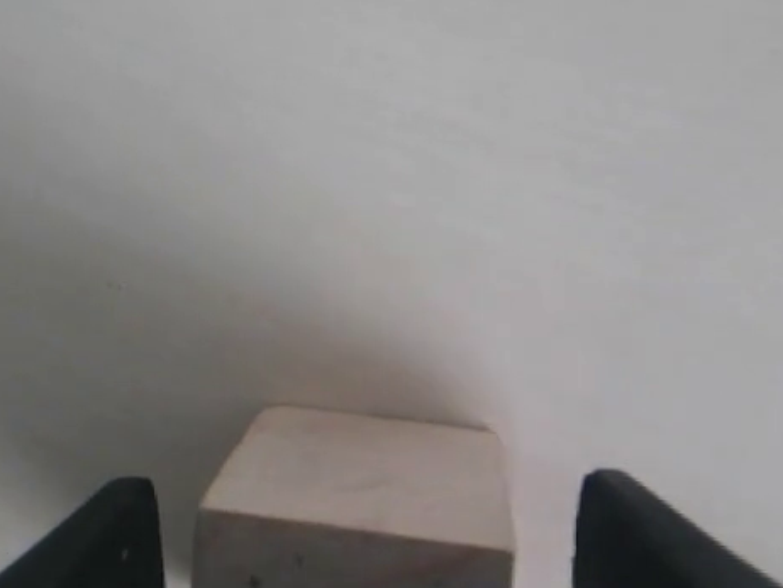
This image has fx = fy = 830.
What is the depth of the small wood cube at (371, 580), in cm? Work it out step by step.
Physical size ≈ 3.9 cm
Endpoints: (193, 573), (508, 587)
Apparent size = √((508 - 193)² + (587 - 573)²) = 315 px
Distance from the camera = focal length · physical size / apparent size = 830 · 3.9 / 315 = 10.3 cm
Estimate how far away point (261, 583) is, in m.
0.105
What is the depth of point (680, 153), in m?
0.127
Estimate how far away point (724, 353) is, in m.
0.131
